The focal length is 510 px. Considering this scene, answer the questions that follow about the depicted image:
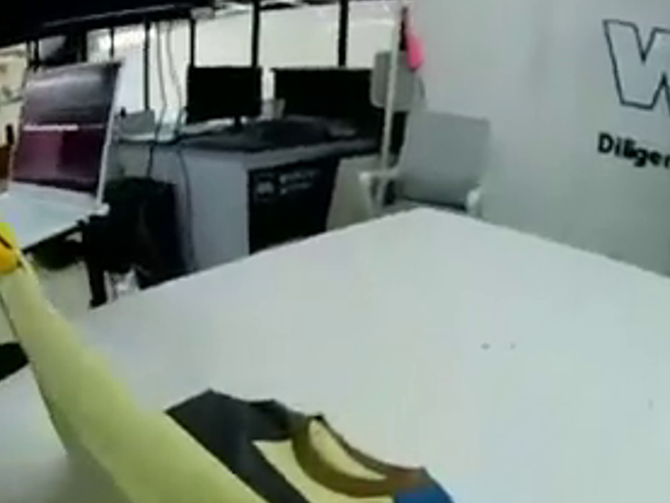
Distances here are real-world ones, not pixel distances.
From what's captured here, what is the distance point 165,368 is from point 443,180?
2.241m

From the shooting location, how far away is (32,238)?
65.7 cm

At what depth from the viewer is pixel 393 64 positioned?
267.6 centimetres

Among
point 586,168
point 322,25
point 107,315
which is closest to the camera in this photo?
point 107,315

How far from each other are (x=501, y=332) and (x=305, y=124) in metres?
2.304

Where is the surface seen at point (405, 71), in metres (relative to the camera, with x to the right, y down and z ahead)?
(0.384, -1.014, 2.714)

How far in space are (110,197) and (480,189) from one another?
1968 mm

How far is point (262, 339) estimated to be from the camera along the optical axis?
0.643 metres

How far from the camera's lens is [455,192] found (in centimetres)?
257.2

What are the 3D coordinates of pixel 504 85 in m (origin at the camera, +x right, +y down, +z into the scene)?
(0.894, -0.910, 2.542)

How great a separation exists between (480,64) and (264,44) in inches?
97.00

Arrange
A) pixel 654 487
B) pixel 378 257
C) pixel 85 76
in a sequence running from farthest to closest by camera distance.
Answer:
1. pixel 378 257
2. pixel 85 76
3. pixel 654 487

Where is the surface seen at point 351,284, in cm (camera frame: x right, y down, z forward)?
(2.8, 5.4, 83.6)

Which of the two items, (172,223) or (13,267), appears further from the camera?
(172,223)

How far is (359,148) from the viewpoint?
274.3 centimetres

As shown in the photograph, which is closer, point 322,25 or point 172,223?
point 172,223

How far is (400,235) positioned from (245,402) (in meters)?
0.694

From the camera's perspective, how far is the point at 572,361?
61.5 cm

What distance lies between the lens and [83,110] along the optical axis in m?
0.763

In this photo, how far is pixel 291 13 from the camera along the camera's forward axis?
4146 millimetres

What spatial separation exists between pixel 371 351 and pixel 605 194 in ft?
7.725

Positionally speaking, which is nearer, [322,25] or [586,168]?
[586,168]

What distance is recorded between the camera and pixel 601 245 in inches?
99.17
